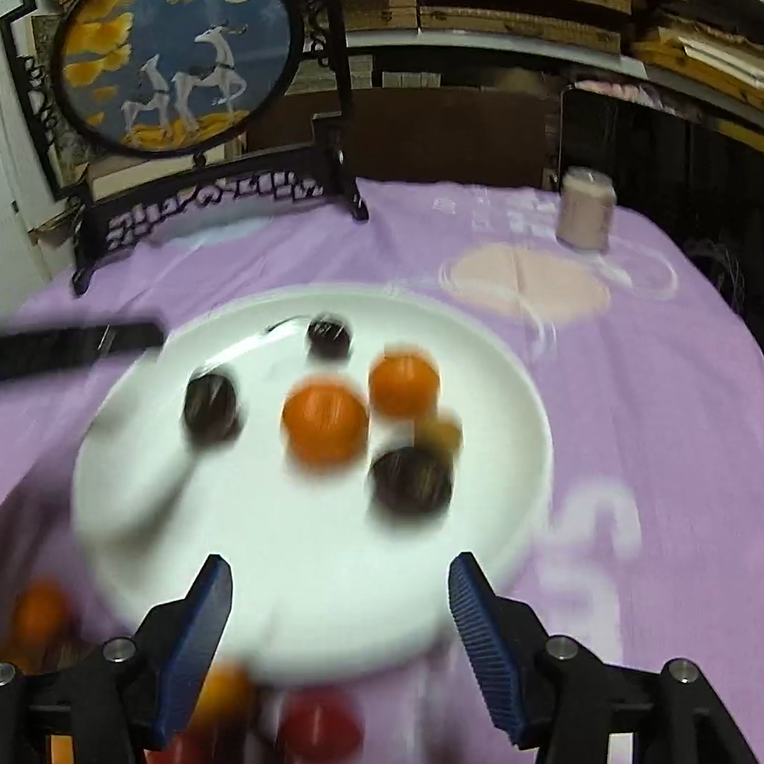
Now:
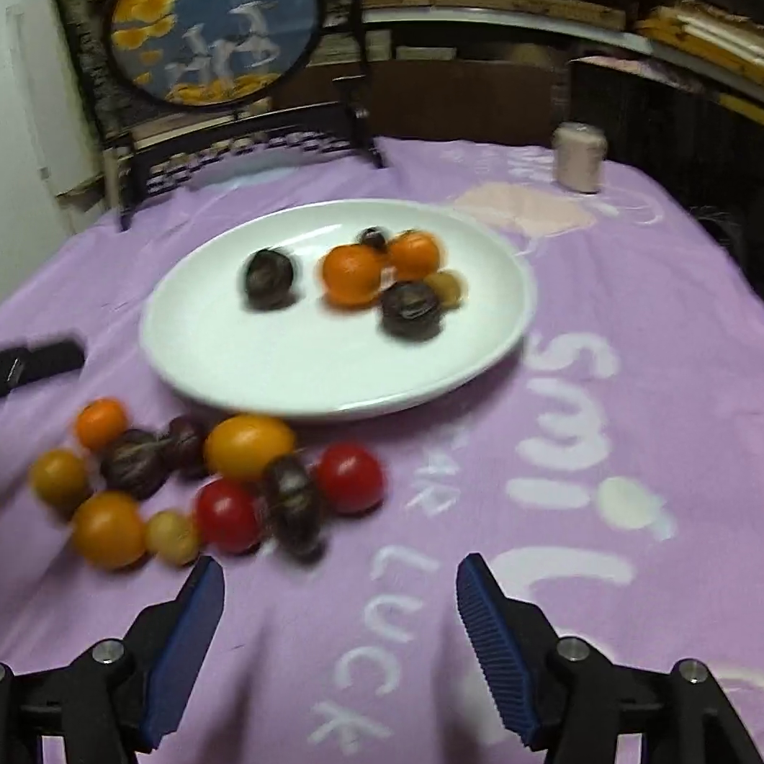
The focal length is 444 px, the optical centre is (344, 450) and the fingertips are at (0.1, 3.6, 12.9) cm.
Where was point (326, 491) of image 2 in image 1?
[297, 750]
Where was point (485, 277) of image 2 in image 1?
[494, 414]
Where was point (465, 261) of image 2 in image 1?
[468, 389]
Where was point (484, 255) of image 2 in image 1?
[492, 379]
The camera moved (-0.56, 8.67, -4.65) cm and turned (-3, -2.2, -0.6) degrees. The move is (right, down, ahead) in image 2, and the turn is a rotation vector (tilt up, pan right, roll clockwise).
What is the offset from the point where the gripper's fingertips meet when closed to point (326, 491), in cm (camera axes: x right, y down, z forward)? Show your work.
Same point in image 1: (297, 750)
Lens distortion: too large to triangulate
Depth by eye ≈ 18.7 cm
Right of the camera = (x − centre x) × depth / focal length = (326 − 344) × 18.7 / 444 = -0.8 cm
Down from the camera = (y − centre y) × depth / focal length = (491 − 450) × 18.7 / 444 = 1.7 cm
Offset = (right, down, depth) − fingertips = (-0.8, 1.7, 18.7) − (0.1, 3.6, 12.9) = (-0.9, -1.9, 5.8) cm
Is that point where the fingertips would close? no
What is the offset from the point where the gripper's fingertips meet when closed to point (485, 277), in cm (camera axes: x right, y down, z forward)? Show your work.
Same point in image 1: (494, 414)
Lens distortion: too large to triangulate
Depth by eye ≈ 28.2 cm
Right of the camera ≈ 9.9 cm
Down from the camera ≈ -12.1 cm
Offset = (right, down, depth) − fingertips = (9.9, -12.1, 28.2) − (0.1, 3.6, 12.9) = (9.8, -15.7, 15.3) cm
Is that point where the fingertips would close? no
